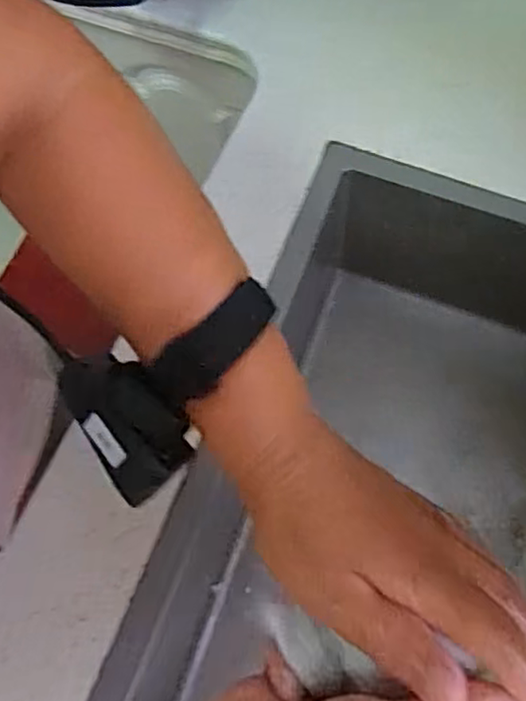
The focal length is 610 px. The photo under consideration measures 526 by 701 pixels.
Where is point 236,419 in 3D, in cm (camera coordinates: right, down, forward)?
(-1.0, 2.6, 28.7)

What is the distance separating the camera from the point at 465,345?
2.198ft

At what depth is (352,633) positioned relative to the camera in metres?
0.277

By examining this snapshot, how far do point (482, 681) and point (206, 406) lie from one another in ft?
0.512

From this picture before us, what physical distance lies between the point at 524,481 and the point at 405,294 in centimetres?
22.2

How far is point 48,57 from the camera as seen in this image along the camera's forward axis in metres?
0.236

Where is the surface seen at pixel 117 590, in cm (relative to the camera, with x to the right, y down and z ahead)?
(-8.9, 14.3, 45.1)

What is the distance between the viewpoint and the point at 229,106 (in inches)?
28.73

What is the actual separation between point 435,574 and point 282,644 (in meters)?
0.070

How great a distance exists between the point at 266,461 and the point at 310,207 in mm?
295

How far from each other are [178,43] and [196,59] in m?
0.037

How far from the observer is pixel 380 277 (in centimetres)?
68.9

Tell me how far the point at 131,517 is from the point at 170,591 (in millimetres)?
53

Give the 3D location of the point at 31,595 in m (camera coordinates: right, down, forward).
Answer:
(-0.138, 0.140, 0.440)

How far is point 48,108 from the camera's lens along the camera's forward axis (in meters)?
0.242

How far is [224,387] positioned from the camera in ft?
0.927

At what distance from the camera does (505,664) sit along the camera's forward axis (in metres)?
0.270

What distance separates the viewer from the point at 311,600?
11.16 inches
